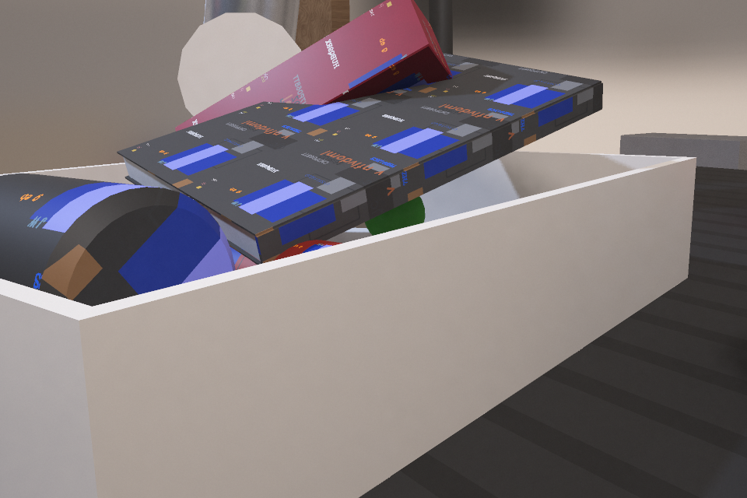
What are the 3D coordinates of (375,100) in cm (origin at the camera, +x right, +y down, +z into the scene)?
(0.1, -8.5, 42.1)

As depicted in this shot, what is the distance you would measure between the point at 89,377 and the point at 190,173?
0.744 ft

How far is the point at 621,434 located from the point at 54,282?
0.640 feet

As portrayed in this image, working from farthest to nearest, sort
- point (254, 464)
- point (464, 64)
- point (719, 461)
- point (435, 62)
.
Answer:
point (464, 64) → point (435, 62) → point (719, 461) → point (254, 464)

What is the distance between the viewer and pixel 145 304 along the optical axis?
150mm

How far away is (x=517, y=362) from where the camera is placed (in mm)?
287

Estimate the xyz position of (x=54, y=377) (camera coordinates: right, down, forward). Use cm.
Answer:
(-6.5, 2.6, 15.0)

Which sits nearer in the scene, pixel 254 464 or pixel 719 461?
pixel 254 464

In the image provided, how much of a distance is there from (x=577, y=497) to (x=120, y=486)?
0.426 feet

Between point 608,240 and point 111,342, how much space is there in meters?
0.26

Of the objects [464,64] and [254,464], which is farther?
[464,64]

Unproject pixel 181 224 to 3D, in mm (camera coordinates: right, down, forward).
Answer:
(-69, -9, 265)

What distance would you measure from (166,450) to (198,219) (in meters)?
0.13

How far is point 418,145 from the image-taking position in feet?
1.16

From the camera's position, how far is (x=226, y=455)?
17.3 centimetres

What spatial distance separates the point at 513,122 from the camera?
0.37 m

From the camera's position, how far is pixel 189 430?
0.535ft

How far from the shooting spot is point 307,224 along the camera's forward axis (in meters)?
0.30

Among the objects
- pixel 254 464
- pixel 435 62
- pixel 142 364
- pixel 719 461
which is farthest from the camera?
pixel 435 62

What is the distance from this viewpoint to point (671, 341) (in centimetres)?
34.4

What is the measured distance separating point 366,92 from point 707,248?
0.29 meters

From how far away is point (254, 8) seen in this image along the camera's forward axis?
2.080 ft
